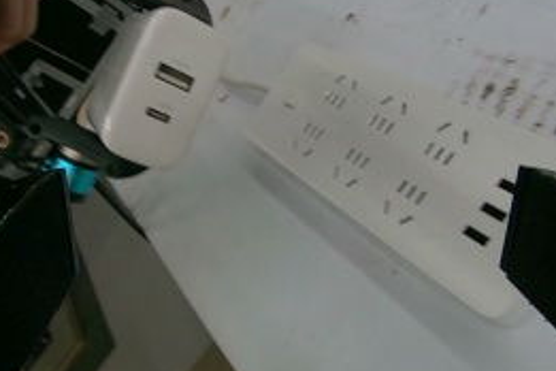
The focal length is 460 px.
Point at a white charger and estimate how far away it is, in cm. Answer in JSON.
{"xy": [158, 69], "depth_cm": 13.9}
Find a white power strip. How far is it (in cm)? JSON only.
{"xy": [410, 158], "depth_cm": 25.7}
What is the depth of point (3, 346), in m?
0.069
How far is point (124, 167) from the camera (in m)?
0.155
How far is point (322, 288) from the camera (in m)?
0.294
